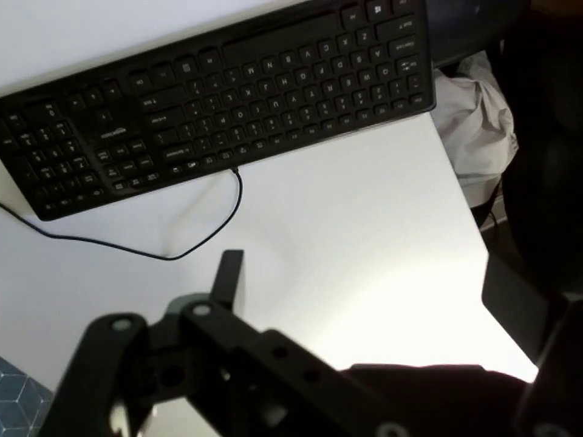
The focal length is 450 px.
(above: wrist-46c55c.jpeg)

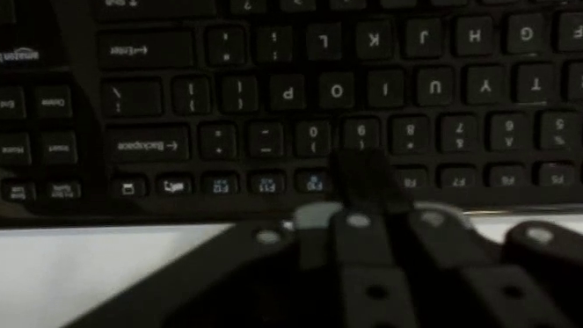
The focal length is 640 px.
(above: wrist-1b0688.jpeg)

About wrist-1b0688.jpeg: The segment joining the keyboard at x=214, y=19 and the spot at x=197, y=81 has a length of 2.5 centimeters.
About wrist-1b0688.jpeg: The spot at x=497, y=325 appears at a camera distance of 9.4 centimeters.
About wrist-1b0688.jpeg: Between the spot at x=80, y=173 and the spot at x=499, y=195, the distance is 17.0 centimeters.
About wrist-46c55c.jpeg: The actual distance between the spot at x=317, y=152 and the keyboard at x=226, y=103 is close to 12.0 centimeters.
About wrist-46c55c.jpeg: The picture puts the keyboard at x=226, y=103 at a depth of 44.5 centimeters.
